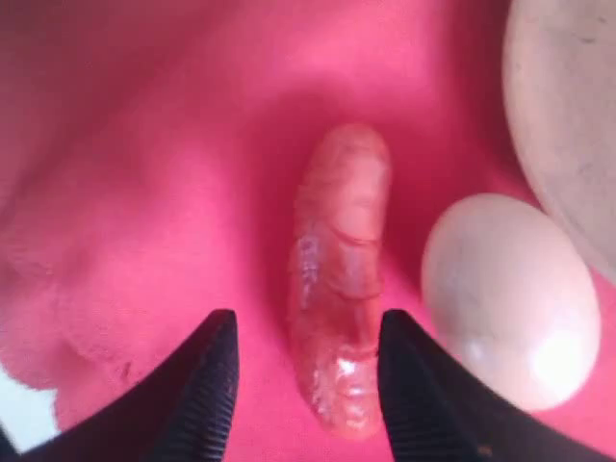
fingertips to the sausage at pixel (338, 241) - 0.031 m
